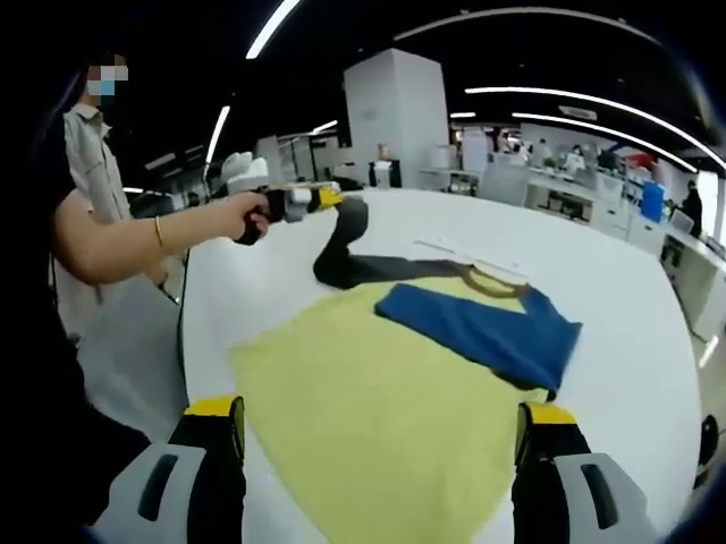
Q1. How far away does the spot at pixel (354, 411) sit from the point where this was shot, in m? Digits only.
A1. 0.226

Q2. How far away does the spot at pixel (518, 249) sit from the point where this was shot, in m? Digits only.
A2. 0.505

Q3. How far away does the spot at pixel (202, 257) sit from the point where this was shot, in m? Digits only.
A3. 0.756

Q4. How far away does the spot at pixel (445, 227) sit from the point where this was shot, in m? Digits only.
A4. 0.671

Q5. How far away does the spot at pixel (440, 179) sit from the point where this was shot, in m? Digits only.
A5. 2.897

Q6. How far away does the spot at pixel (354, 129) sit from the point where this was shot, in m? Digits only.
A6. 2.911

